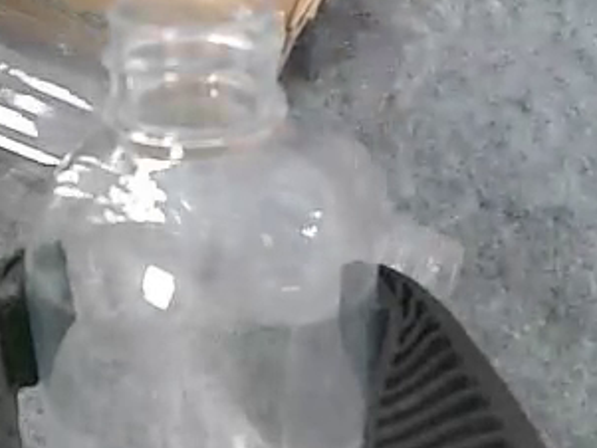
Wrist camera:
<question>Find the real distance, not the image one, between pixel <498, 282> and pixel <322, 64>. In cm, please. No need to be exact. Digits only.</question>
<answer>6</answer>
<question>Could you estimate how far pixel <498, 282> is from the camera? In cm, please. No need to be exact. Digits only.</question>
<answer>21</answer>
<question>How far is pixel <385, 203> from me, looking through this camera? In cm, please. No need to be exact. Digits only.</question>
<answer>21</answer>
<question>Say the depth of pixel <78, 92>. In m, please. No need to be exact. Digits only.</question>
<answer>0.19</answer>
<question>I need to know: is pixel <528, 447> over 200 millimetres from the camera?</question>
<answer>no</answer>
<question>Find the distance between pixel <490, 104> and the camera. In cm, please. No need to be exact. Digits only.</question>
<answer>22</answer>
